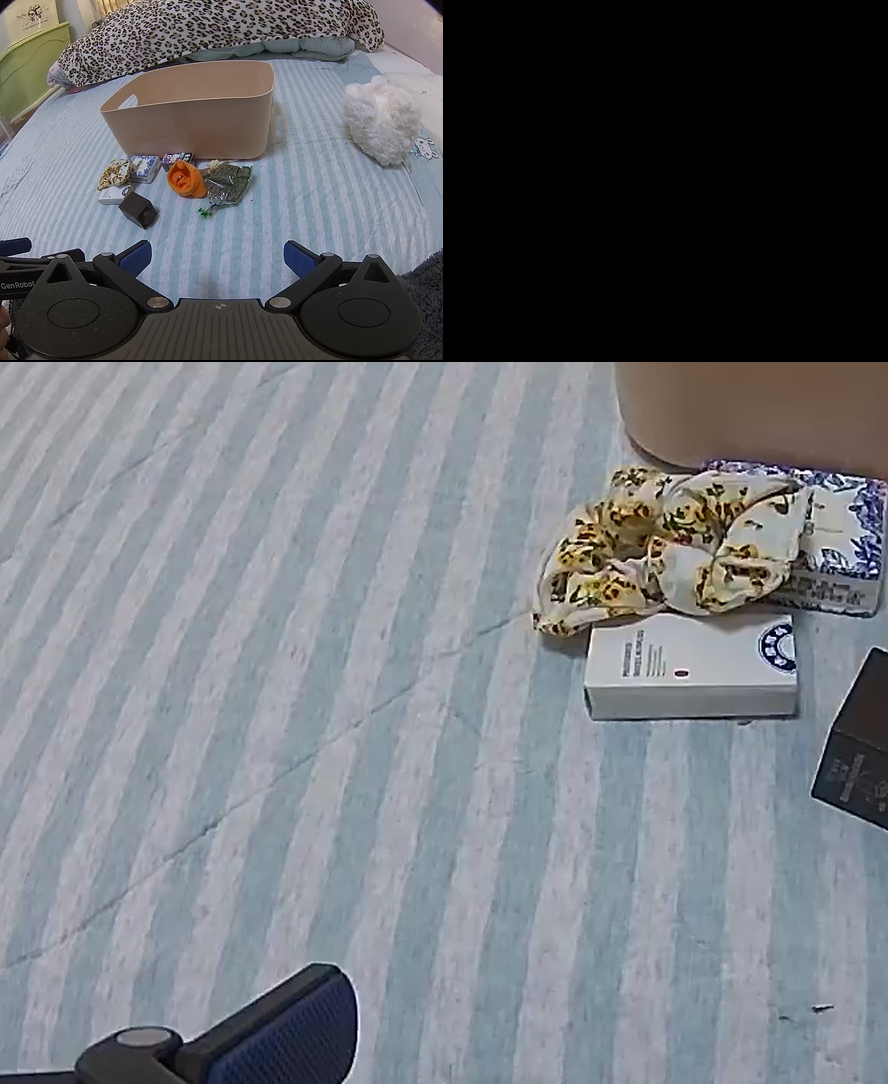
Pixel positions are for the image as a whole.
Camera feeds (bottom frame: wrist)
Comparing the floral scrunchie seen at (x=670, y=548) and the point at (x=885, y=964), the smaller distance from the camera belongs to the point at (x=885, y=964).
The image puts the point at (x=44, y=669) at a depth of 338 millimetres.
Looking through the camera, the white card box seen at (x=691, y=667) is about 270 millimetres away.
